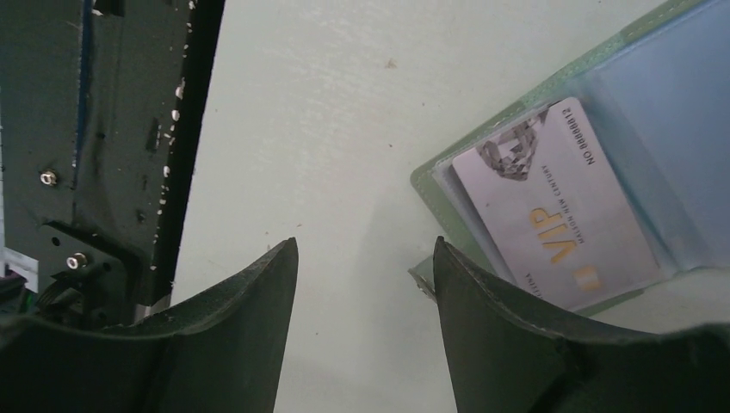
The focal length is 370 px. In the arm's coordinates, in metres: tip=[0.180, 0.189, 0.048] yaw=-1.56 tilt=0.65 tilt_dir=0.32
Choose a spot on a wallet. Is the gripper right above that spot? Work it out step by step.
Wallet: pixel (647, 82)
Where the gripper would land: (383, 217)
Error right in the image ≈ 0.107 m
Error up in the image ≈ 0.065 m
Image right, in the arm's axes = (cos(yaw), sin(yaw)) = (cos(-1.56), sin(-1.56)) = (0.011, -1.000)
Image up, in the arm's axes = (-sin(yaw), cos(yaw)) = (1.000, 0.011)
Move = error right * image right + error up * image up = 0.107 * (0.011, -1.000) + 0.065 * (1.000, 0.011) = (0.066, -0.106) m
Goal = tip + move = (0.180, 0.189) + (0.066, -0.106) = (0.246, 0.083) m
Distance to move = sqrt(0.066^2 + (-0.106)^2) = 0.125 m
Lined up (within 0.02 m)? 0.125 >= 0.02, so no
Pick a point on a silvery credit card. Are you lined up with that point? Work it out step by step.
Silvery credit card: pixel (538, 180)
Where the gripper would land: (383, 217)
Error right in the image ≈ 0.070 m
Error up in the image ≈ 0.023 m
Image right, in the arm's axes = (cos(yaw), sin(yaw)) = (cos(-1.56), sin(-1.56)) = (0.011, -1.000)
Image up, in the arm's axes = (-sin(yaw), cos(yaw)) = (1.000, 0.011)
Move = error right * image right + error up * image up = 0.070 * (0.011, -1.000) + 0.023 * (1.000, 0.011) = (0.024, -0.070) m
Goal = tip + move = (0.180, 0.189) + (0.024, -0.070) = (0.204, 0.119) m
Distance to move = sqrt(0.024^2 + (-0.070)^2) = 0.074 m
Lined up (within 0.02 m)? 0.074 >= 0.02, so no
